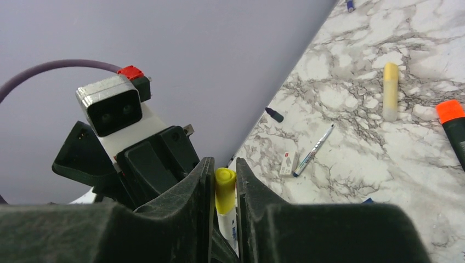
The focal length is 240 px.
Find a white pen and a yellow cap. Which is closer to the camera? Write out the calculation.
White pen: pixel (310, 155), depth ≈ 49.8 cm
Yellow cap: pixel (225, 175), depth ≈ 13.2 cm
Compare the depths: 13.2 < 49.8
Closer: yellow cap
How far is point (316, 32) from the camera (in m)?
0.74
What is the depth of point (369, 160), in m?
0.40
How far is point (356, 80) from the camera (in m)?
0.50
